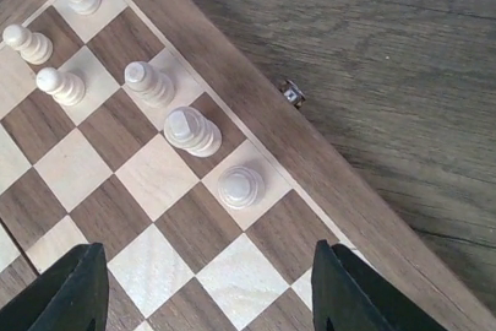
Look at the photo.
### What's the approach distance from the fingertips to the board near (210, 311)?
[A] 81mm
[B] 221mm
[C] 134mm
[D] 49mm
A

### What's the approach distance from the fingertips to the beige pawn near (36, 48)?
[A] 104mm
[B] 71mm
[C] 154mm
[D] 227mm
C

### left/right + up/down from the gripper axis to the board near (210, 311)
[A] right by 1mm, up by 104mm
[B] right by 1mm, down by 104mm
B

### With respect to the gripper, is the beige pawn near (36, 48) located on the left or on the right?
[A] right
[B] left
B

